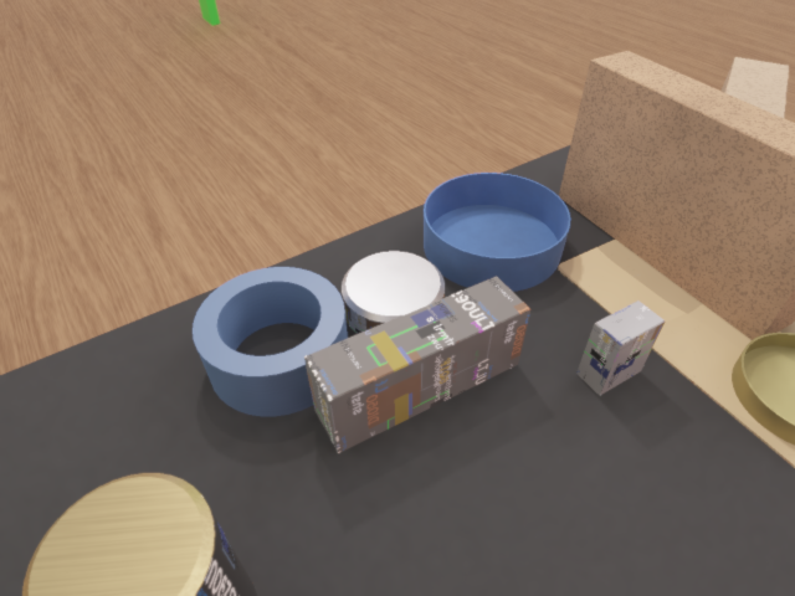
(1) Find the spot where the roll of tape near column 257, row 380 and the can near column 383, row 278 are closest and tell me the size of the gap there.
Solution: 0.6 cm
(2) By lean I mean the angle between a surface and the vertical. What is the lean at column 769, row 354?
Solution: 90 deg
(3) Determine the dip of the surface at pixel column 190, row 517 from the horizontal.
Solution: 0 deg
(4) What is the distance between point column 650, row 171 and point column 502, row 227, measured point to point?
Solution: 14.2 cm
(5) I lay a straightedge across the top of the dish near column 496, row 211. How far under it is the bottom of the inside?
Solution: 3.8 cm
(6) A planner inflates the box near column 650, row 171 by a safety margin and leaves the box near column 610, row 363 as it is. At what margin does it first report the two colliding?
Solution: 10.0 cm
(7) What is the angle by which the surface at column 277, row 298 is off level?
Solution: 90 deg
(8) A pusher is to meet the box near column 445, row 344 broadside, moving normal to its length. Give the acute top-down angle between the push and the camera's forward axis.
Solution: 29 deg
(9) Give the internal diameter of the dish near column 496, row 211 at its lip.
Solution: 13.1 cm
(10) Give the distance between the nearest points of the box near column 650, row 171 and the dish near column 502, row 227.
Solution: 4.2 cm
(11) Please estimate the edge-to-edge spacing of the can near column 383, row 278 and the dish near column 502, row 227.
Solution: 2.0 cm
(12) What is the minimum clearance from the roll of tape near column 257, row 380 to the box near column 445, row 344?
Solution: 0.6 cm
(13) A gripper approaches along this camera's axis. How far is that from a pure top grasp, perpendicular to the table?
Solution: 45 deg
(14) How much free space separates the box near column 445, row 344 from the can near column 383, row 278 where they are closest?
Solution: 1.8 cm
